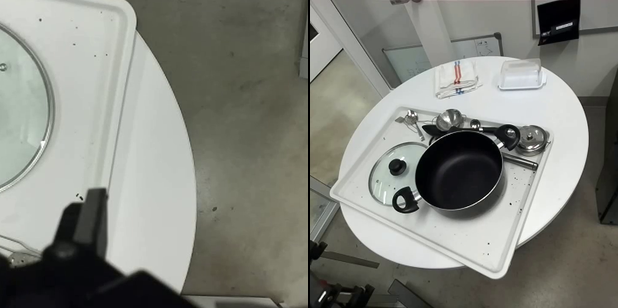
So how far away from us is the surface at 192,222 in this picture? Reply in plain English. Around 2 ft.
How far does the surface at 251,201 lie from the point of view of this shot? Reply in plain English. About 5 ft.
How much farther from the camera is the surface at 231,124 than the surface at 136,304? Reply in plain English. That's about 4 ft.
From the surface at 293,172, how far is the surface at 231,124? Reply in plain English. Roughly 1 ft.
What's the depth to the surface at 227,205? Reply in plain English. Approximately 5 ft.
